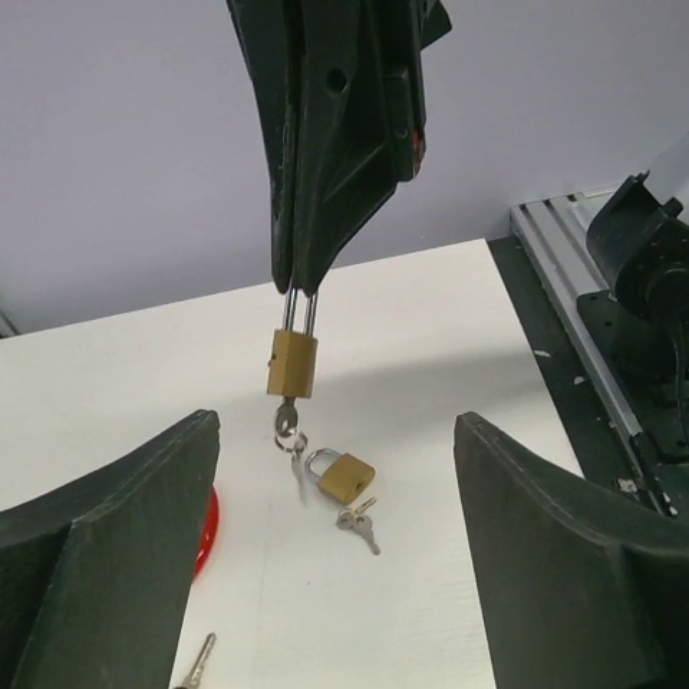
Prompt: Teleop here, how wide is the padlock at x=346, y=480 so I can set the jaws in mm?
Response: Around 38 mm, I'd say.

